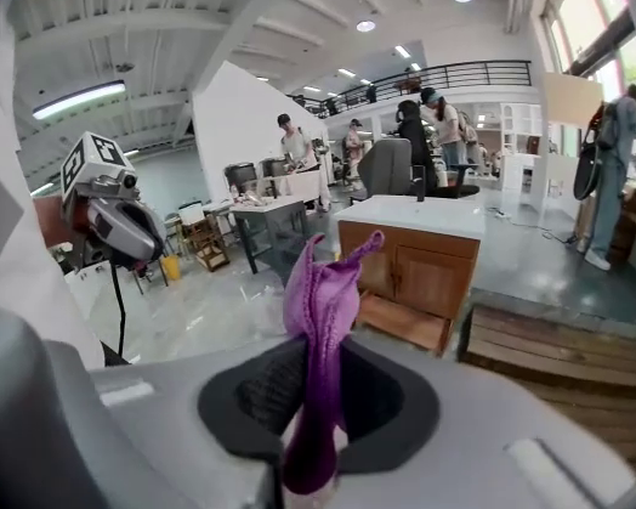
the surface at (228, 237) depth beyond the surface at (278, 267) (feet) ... 4.9
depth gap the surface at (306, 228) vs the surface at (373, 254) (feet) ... 2.8
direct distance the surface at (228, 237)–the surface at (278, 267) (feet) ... 6.5
